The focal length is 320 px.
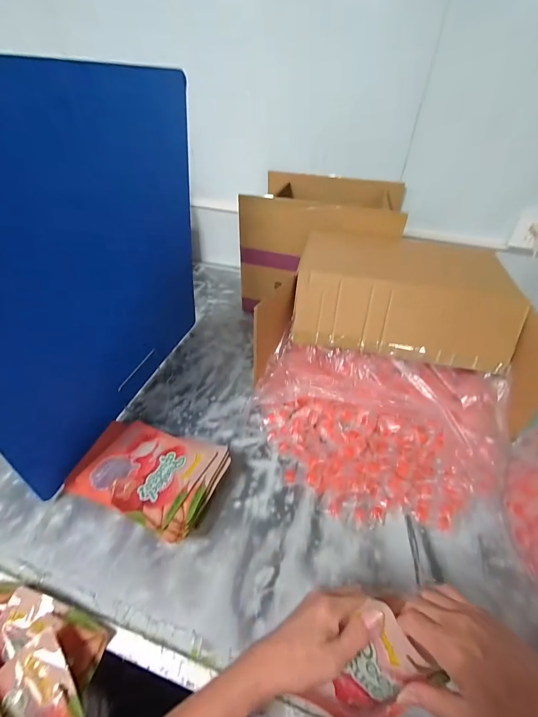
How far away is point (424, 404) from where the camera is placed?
2.211ft

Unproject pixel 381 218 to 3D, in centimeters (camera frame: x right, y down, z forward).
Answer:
(28.2, -35.0, 79.1)

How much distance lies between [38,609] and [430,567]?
59.8 cm

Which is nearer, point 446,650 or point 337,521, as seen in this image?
point 446,650

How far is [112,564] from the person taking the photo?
0.512 m

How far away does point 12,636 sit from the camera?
0.424 meters

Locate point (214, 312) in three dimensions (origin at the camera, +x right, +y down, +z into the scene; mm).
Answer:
(-184, -153, 1060)

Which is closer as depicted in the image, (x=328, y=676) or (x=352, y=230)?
(x=328, y=676)

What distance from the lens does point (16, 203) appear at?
1.490ft

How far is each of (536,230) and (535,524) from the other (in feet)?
2.675

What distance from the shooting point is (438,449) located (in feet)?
2.190

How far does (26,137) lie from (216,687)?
2.374 ft

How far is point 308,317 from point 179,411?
0.371 metres

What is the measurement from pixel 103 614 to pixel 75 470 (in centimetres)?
24.5

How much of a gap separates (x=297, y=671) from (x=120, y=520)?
0.395 m

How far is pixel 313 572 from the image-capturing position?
511 mm

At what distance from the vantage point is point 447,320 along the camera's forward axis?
0.657m

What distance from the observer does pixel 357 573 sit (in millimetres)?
512

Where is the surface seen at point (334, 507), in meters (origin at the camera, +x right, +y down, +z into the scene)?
(0.120, 0.274, 0.584)

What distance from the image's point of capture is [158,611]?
18.37 inches

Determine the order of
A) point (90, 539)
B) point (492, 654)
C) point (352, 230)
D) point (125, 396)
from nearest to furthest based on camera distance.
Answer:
point (492, 654), point (90, 539), point (125, 396), point (352, 230)

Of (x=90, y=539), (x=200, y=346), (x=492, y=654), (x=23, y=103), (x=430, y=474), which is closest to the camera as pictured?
(x=492, y=654)

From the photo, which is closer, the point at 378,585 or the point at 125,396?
the point at 378,585
